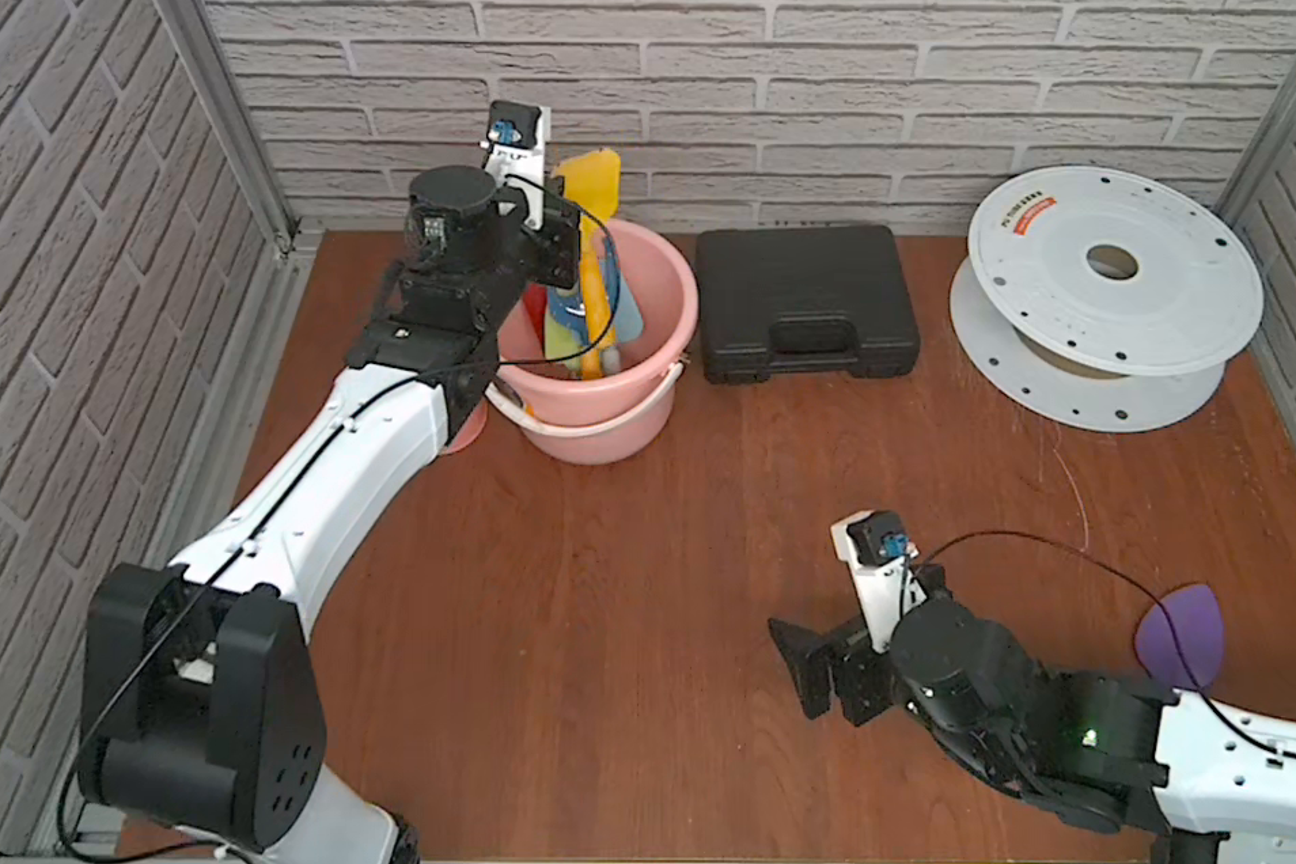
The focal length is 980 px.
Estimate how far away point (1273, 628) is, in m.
0.906
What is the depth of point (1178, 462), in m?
1.024
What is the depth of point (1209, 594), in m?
0.918
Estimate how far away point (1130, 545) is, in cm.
96.5
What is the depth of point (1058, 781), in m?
0.572
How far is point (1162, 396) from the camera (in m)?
1.076
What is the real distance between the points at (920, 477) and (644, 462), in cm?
28.4
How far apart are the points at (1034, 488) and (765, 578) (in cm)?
29.6
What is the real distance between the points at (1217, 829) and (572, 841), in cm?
49.0
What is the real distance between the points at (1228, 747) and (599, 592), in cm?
55.5
